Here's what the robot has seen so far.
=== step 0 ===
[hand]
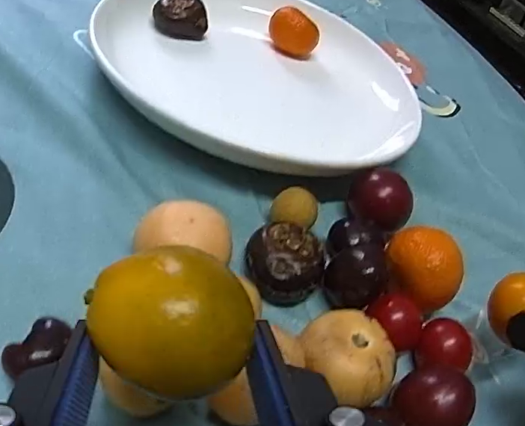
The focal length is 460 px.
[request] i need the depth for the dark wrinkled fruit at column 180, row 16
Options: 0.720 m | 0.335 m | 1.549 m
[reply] 0.335 m
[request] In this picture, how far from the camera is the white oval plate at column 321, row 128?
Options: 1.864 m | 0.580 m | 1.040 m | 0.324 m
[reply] 0.324 m
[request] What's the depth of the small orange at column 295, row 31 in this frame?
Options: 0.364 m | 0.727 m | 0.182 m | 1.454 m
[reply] 0.364 m
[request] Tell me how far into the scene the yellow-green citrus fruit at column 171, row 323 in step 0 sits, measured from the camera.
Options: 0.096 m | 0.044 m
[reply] 0.096 m
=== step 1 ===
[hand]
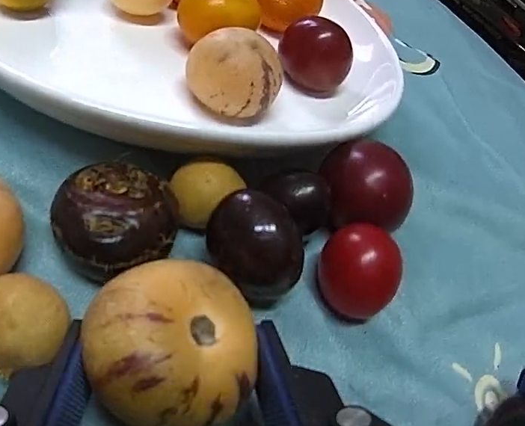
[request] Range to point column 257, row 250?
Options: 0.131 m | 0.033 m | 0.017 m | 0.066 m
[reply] 0.131 m
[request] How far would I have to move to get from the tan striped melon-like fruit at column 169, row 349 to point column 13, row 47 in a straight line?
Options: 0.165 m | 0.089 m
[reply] 0.165 m
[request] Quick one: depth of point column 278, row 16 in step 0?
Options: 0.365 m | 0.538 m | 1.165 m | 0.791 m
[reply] 0.365 m
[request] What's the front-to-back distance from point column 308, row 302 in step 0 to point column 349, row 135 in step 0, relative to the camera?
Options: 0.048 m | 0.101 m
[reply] 0.101 m
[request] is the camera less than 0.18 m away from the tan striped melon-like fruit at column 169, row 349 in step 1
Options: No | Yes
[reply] Yes
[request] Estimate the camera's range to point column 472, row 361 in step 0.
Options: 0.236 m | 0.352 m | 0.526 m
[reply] 0.236 m
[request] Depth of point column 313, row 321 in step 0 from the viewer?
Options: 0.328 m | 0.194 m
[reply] 0.194 m
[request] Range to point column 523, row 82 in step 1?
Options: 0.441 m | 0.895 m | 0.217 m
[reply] 0.441 m
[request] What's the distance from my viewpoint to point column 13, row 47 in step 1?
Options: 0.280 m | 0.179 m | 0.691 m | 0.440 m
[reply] 0.179 m
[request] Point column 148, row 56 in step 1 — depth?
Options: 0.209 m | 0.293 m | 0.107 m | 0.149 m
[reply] 0.209 m
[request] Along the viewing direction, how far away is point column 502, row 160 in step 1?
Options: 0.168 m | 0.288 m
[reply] 0.288 m
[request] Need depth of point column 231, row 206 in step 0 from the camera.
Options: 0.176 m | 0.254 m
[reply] 0.254 m
